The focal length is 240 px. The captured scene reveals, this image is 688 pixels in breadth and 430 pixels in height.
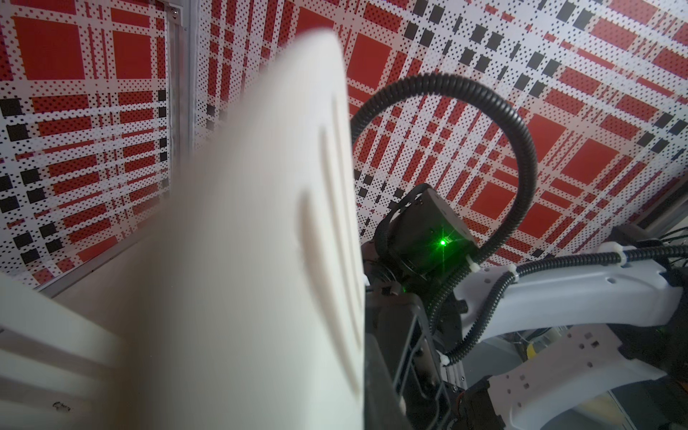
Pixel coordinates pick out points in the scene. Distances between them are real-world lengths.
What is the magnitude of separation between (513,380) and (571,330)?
0.356 ft

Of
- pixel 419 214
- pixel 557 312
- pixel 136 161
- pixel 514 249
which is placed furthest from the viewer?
pixel 514 249

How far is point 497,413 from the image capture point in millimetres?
360

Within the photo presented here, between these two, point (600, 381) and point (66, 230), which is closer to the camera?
point (600, 381)

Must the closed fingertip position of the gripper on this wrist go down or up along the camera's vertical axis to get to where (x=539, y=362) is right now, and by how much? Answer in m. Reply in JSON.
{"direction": "down", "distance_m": 0.144}

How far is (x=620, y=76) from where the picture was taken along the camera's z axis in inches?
16.31

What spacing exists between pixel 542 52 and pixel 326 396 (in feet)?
1.887

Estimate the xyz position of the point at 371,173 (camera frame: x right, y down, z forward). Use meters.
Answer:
(0.051, -0.084, 0.560)

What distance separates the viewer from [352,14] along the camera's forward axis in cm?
43.5

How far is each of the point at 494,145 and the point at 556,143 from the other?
0.111 m

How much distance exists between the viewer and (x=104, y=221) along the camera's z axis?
0.500m

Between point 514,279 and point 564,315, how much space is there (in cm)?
7.2

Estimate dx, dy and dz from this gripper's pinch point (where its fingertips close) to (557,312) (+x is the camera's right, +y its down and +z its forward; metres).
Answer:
(0.215, 0.046, 0.154)

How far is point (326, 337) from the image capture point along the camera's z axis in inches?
2.58

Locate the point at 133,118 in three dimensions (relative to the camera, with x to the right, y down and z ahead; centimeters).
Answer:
(-42.6, -17.2, 47.5)

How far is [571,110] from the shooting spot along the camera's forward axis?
17.56 inches

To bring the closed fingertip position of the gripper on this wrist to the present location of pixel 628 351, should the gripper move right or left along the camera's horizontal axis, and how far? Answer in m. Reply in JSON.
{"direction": "right", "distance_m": 0.306}

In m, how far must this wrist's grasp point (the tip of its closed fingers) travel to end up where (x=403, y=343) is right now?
0.038

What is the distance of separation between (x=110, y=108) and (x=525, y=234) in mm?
880

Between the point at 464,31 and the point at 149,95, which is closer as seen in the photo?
the point at 464,31

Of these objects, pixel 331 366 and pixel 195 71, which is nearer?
pixel 331 366

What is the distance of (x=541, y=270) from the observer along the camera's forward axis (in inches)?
9.56

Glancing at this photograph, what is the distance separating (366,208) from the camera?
0.603 meters

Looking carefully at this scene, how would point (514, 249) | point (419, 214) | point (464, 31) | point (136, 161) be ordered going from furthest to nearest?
1. point (514, 249)
2. point (136, 161)
3. point (464, 31)
4. point (419, 214)

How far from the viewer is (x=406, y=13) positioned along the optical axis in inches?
16.64

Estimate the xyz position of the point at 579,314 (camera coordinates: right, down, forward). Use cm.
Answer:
(23.6, 9.8, 24.7)

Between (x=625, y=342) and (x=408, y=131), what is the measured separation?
0.420 meters
